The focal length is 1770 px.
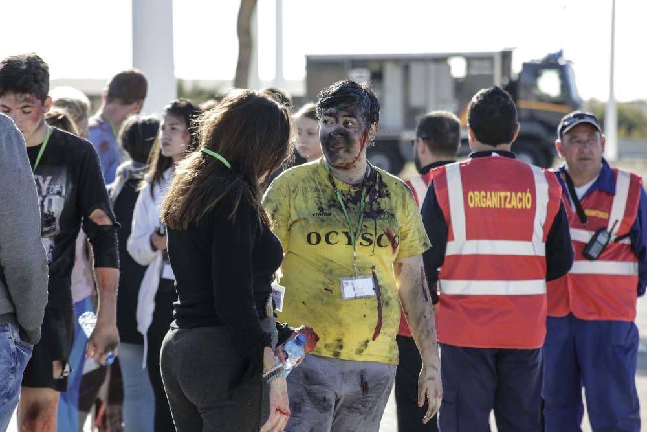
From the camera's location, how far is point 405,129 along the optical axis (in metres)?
45.2

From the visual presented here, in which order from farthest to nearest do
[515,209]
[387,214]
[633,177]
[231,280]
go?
[633,177], [515,209], [387,214], [231,280]

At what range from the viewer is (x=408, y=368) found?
9418 mm

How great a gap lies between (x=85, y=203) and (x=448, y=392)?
2.04 metres

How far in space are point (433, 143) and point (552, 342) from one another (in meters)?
1.28

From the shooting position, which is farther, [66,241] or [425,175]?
[425,175]

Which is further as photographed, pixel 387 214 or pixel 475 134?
pixel 475 134

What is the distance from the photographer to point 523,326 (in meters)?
8.19

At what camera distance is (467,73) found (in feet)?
146

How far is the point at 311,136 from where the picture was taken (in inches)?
394

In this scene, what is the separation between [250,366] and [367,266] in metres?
1.19

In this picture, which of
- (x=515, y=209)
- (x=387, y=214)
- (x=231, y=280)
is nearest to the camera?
(x=231, y=280)

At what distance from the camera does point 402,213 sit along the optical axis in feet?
22.0

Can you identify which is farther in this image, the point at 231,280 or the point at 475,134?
the point at 475,134

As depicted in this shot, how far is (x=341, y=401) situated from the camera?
642 centimetres

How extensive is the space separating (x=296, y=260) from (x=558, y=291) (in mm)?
3418

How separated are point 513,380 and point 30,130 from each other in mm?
2603

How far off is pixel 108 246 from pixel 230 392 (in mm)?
2298

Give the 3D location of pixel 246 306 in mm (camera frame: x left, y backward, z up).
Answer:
(228, -5269, -268)

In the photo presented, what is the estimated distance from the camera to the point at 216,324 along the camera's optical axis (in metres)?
5.43

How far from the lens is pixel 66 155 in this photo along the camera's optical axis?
7.33m

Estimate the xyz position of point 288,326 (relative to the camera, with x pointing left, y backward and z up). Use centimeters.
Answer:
(13, -650, -40)

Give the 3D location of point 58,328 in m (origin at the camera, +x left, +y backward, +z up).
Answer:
(1.10, -7.38, -0.47)
